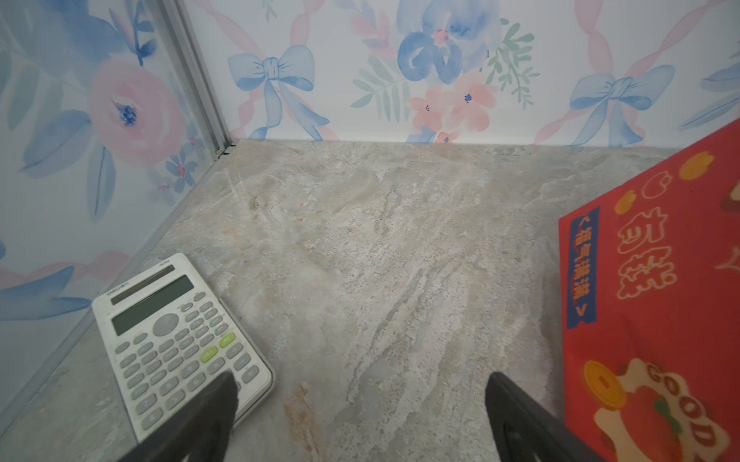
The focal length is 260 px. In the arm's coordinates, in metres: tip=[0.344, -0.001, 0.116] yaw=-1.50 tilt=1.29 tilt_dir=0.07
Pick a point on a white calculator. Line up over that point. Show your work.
White calculator: at (176, 336)
Spot straight below the gripper: (365, 452)
Error right in the picture ≈ -0.146 m
Error up in the picture ≈ 0.066 m
Picture right, in the arm's axes = (cos(yaw), sin(yaw)) = (cos(-1.50), sin(-1.50)) = (0.071, -0.997)
Picture up, in the arm's axes = (-sin(yaw), cos(yaw)) = (0.997, 0.071)
Move = error right * picture right + error up * picture up = -0.146 * (0.071, -0.997) + 0.066 * (0.997, 0.071) = (0.055, 0.150) m
Goal = tip + move = (0.344, -0.001) + (0.055, 0.150) = (0.399, 0.149) m
Distance to move = sqrt(0.055^2 + 0.150^2) = 0.160 m
Lined up before moving (within 0.02 m)? 0.160 >= 0.02, so no
